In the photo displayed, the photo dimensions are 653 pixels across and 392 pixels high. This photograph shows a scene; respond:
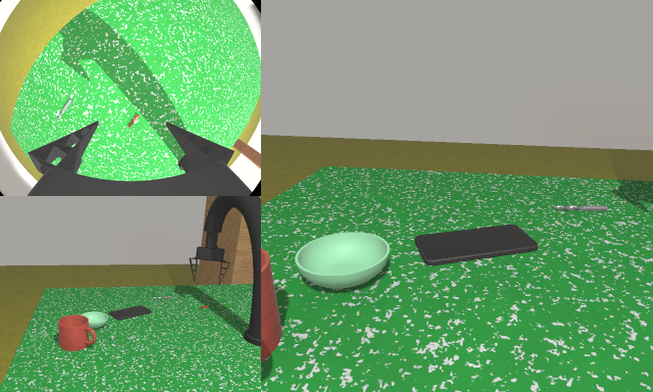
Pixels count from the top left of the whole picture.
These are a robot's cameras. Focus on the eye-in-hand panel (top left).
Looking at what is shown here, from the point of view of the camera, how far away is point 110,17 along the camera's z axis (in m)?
0.193

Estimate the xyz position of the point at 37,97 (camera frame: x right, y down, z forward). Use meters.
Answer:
(-0.308, 0.001, 0.221)

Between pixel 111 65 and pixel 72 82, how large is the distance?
0.109 m

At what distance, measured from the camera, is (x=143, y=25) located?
0.201m

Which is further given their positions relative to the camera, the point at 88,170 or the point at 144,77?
the point at 88,170

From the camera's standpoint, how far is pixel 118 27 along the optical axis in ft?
0.654

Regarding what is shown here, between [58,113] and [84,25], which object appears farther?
[58,113]

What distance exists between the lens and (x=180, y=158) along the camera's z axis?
0.280 metres

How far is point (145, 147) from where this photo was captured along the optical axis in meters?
0.260

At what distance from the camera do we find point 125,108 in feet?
0.775

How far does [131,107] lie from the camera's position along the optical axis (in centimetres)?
23.7

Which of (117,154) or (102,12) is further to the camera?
(117,154)

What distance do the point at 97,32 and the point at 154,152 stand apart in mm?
372

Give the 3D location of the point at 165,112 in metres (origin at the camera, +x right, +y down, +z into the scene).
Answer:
(0.090, 0.037, 0.243)

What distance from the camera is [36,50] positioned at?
2.778 feet

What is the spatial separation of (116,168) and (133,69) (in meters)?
0.313

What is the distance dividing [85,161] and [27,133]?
0.308 meters
